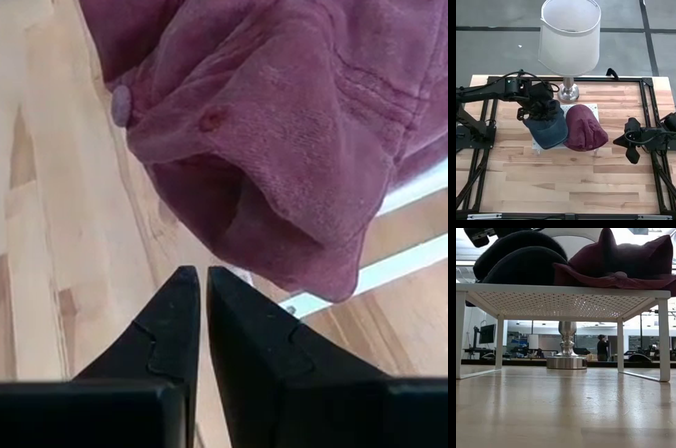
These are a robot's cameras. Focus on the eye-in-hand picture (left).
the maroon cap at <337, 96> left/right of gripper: Right.
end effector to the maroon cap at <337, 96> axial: 4.5 cm.
